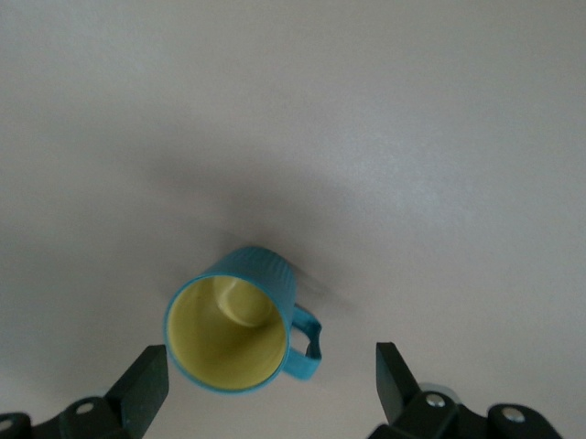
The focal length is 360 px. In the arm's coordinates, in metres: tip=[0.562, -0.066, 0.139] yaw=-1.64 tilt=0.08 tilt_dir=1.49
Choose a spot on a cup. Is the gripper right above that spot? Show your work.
Cup: pixel (231, 320)
Going straight down, the gripper lands at: (287, 294)
Gap right in the image ≈ -0.056 m
Gap up in the image ≈ -0.045 m
Image right, in the arm's axes = (cos(yaw), sin(yaw)) = (cos(-1.64), sin(-1.64)) = (-0.069, -0.998)
Image up, in the arm's axes = (-sin(yaw), cos(yaw)) = (0.998, -0.069)
Move = gap right * image right + gap up * image up = -0.056 * (-0.069, -0.998) + (-0.045) * (0.998, -0.069) = (-0.041, 0.059) m
Goal = tip + move = (0.562, -0.066) + (-0.041, 0.059) = (0.521, -0.007) m
Distance to move = sqrt((-0.041)^2 + 0.059^2) = 0.072 m
Lined up (within 0.02 m)? 0.072 >= 0.02, so no
